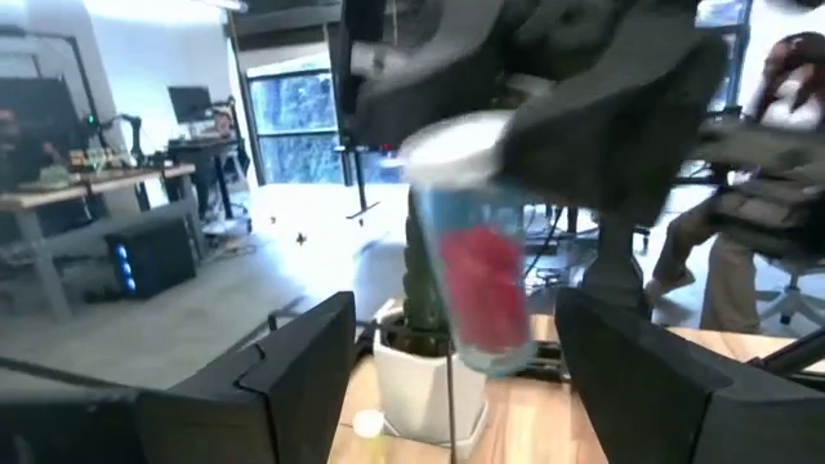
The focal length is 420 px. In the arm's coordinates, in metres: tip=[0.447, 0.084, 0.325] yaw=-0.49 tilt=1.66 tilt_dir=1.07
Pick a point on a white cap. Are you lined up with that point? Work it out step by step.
White cap: at (447, 155)
Going straight down, the gripper lands at: (455, 308)
Gap right in the image ~ -0.001 m
Gap up in the image ~ -0.011 m (measured parallel to the ground, though from here the point appears above the landing spot)
Image right, in the arm's axes = (cos(yaw), sin(yaw)) = (cos(-0.49), sin(-0.49)) = (0.882, -0.471)
Image up, in the arm's axes = (-sin(yaw), cos(yaw)) = (0.471, 0.882)
Move = gap right * image right + gap up * image up = -0.001 * (0.882, -0.471) + (-0.011) * (0.471, 0.882) = (-0.006, -0.009) m
New position = tip + move = (0.447, 0.084) + (-0.006, -0.009) = (0.441, 0.075) m
Length of the move = sqrt((-0.006)**2 + (-0.009)**2) = 0.011 m
Lined up (within 0.02 m)? 0.011 < 0.02, so yes
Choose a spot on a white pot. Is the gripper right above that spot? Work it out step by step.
White pot: at (410, 374)
Going straight down, the gripper lands at: (455, 308)
Gap right in the image ~ -0.028 m
Gap up in the image ~ 0.278 m (measured parallel to the ground, though from here the point appears below the landing spot)
Image right, in the arm's axes = (cos(yaw), sin(yaw)) = (cos(-0.49), sin(-0.49)) = (0.882, -0.471)
Image up, in the arm's axes = (-sin(yaw), cos(yaw)) = (0.471, 0.882)
Move = gap right * image right + gap up * image up = -0.028 * (0.882, -0.471) + 0.278 * (0.471, 0.882) = (0.106, 0.258) m
New position = tip + move = (0.447, 0.084) + (0.106, 0.258) = (0.553, 0.342) m
Length of the move = sqrt(0.106**2 + 0.258**2) = 0.279 m
Lined up (within 0.02 m)? 0.279 >= 0.02, so no
